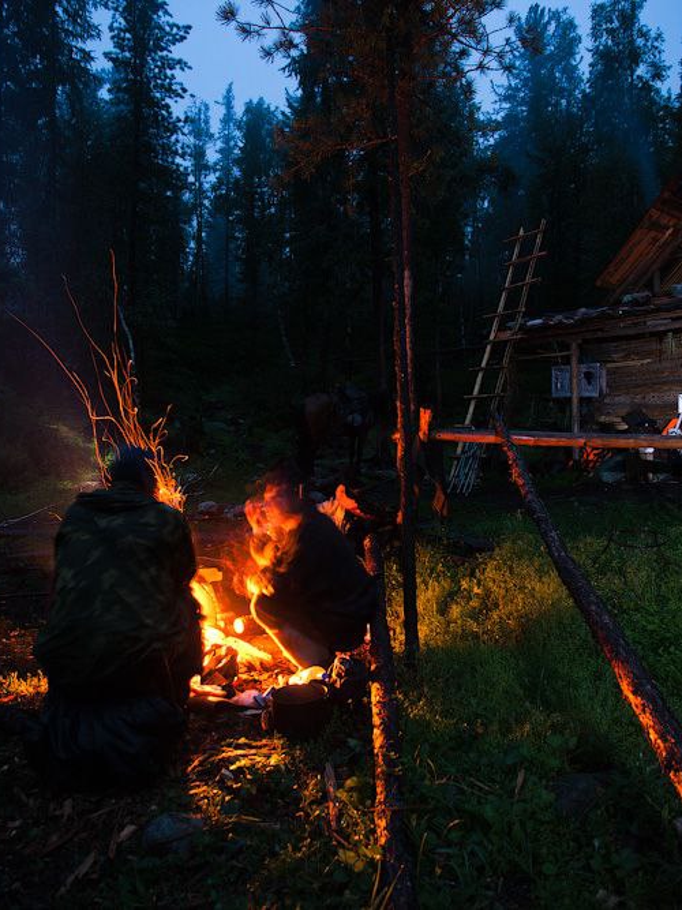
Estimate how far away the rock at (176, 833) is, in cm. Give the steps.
Opposite edges: (142, 828), (203, 831)
Actual size ≈ 35.5 cm
Apparent size = √((203 - 142)² + (831 - 828)²) = 61 px
Focal length ≈ 540 px
Depth = focal length · actual size / apparent size = 540 · 35.5 / 61 = 314.3 cm
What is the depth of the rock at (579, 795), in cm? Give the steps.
Opposite edges: (553, 794), (604, 794)
Actual size ≈ 30.7 cm
Apparent size = 604 - 553 = 51 px
Depth = focal length · actual size / apparent size = 540 · 30.7 / 51 = 325.1 cm
